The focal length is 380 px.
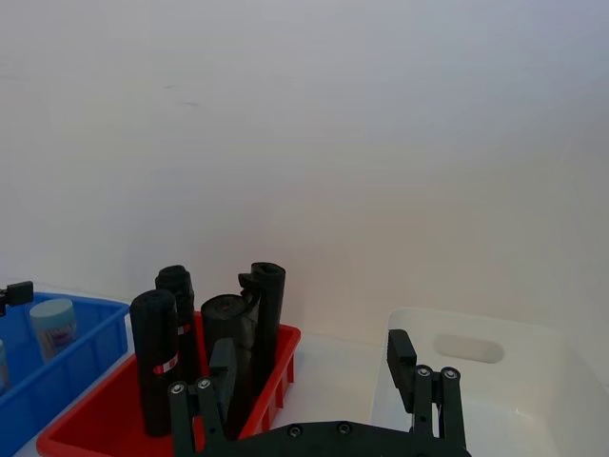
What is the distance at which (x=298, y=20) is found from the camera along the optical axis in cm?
46.6

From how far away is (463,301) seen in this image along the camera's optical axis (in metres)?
0.512

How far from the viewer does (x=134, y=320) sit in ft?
1.177

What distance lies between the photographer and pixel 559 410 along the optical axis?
0.386 meters

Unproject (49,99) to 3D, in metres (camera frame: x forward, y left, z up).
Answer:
(0.609, 0.417, 0.212)

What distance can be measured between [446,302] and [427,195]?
15.5 cm

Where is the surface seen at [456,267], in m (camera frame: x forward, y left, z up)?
(0.502, -0.205, -0.051)

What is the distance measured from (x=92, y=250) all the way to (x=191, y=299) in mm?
350

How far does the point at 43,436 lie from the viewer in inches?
12.72

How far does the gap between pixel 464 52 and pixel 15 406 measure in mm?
612

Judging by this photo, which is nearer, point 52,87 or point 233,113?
point 233,113

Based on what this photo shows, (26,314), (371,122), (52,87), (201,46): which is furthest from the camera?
(52,87)

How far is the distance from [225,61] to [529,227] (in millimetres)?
449

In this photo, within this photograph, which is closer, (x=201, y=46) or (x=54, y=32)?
(x=201, y=46)

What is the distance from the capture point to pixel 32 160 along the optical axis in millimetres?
655

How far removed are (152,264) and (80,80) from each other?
31.5cm

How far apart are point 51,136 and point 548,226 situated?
76.1 cm

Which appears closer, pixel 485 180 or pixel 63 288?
pixel 485 180

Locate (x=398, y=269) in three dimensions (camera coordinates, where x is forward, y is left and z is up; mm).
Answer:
(527, -134, -58)

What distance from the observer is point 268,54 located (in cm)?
48.9

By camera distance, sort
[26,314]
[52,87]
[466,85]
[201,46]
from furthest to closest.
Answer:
[52,87] → [26,314] → [201,46] → [466,85]

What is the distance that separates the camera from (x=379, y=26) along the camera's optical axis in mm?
442

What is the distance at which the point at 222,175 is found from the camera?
562 mm
